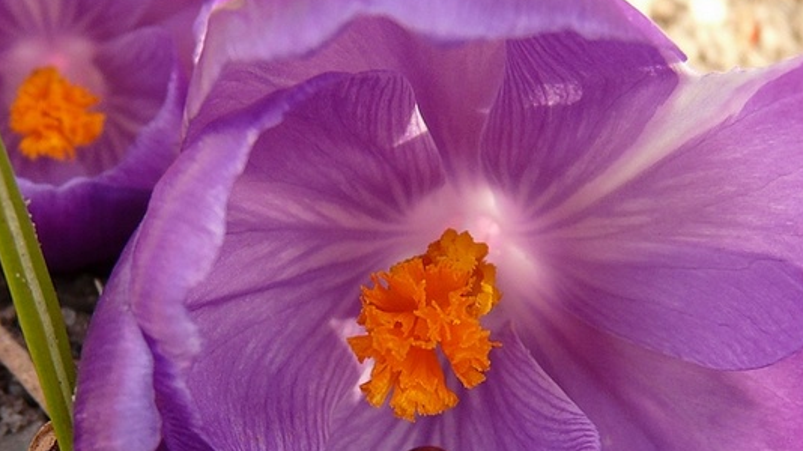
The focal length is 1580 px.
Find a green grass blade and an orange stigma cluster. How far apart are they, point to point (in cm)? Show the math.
Green grass blade: pixel (35, 322), depth ≈ 11.1 cm
Orange stigma cluster: pixel (427, 326), depth ≈ 12.0 cm
Offset in the image plane ≈ 2.8 cm
Depth offset = 12.0 − 11.1 = 0.9 cm
Straight-line distance = √(offset in the image plane² + depth offset²) = √(2.8² + 0.9²) = 2.9 cm
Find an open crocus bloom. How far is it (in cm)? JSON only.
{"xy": [484, 304], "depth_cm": 12.2}
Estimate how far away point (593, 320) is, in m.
0.124
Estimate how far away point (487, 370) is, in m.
0.125
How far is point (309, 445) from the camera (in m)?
0.120
